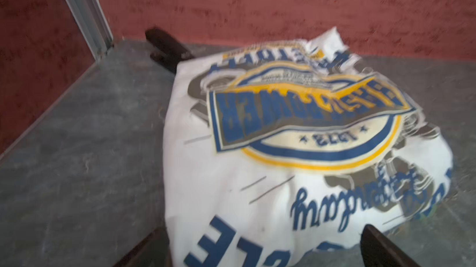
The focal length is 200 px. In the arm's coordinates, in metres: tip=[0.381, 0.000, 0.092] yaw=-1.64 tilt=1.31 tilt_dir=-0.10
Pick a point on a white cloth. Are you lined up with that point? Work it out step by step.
White cloth: pixel (304, 153)
Where the gripper would land if lowered vertically: (258, 257)
Error right in the picture ≈ 0.029 m
Error up in the picture ≈ 0.053 m
Picture right, in the arm's axes = (cos(yaw), sin(yaw)) = (cos(-1.64), sin(-1.64)) = (-0.069, -0.998)
Picture up, in the arm's axes = (-sin(yaw), cos(yaw)) = (0.998, -0.069)
Move = error right × picture right + error up × picture up = 0.029 × (-0.069, -0.998) + 0.053 × (0.998, -0.069) = (0.051, -0.033) m
Target = tip + move = (0.381, 0.000) + (0.051, -0.033) = (0.432, -0.033) m
Length of the move = √(0.051² + (-0.033)²) = 0.061 m
Lined up (within 0.02 m)? 0.061 ≥ 0.02, so no
